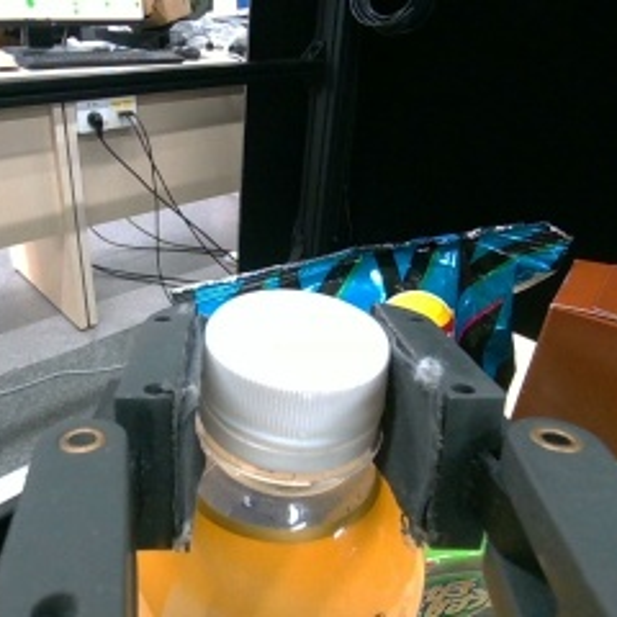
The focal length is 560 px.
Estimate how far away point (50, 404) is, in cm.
140.2
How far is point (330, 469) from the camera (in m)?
0.084
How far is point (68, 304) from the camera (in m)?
1.702
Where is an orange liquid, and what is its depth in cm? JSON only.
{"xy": [350, 572], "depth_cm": 8.7}
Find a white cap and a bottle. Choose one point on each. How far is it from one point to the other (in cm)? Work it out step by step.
White cap: pixel (296, 348), depth ~ 8.7 cm
Bottle: pixel (304, 548), depth ~ 8.7 cm
Difference across the image ~ 3.1 cm
Depth difference = 8.7 - 8.7 = 0.0 cm
Total distance = sqrt(difference across the image**2 + depth difference**2) = sqrt(3.1**2 + 0.0**2) = 3.1 cm
